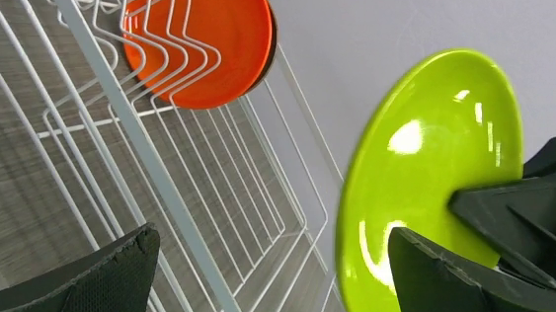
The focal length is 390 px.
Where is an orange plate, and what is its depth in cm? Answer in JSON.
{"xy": [228, 17], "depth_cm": 38.2}
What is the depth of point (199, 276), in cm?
37.2
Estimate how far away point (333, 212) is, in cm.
70.8
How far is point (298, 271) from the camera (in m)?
0.53
